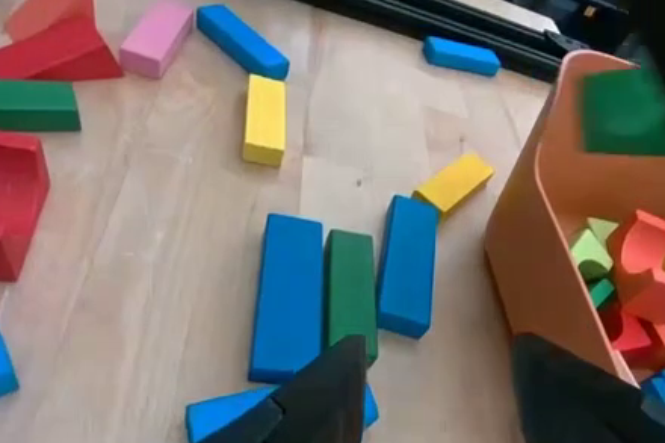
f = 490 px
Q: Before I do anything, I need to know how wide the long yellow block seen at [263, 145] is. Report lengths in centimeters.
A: about 2.3 centimetres
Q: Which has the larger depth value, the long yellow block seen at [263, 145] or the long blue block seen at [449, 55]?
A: the long blue block
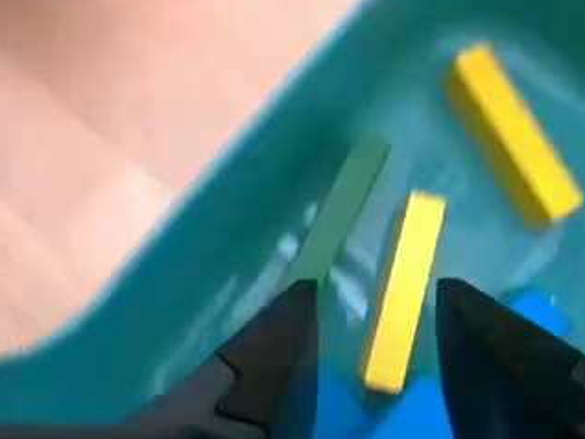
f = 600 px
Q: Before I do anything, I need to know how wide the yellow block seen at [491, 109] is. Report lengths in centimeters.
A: about 2.3 centimetres
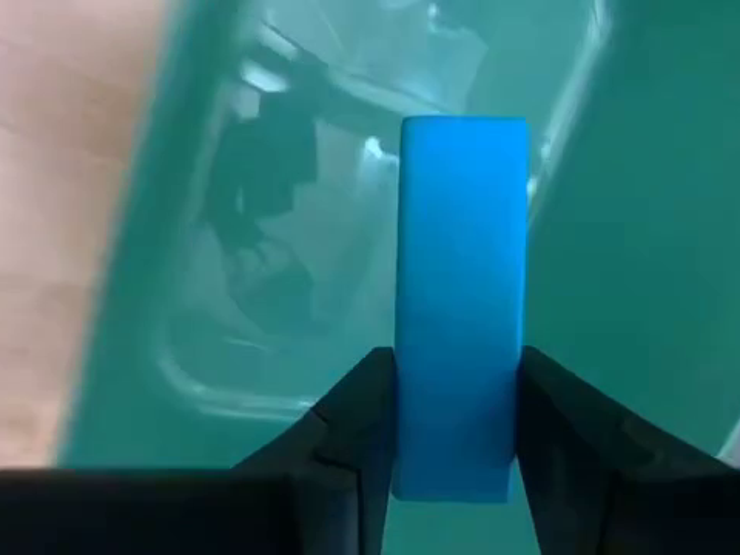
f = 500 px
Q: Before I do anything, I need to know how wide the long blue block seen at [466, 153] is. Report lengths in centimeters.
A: about 2.4 centimetres
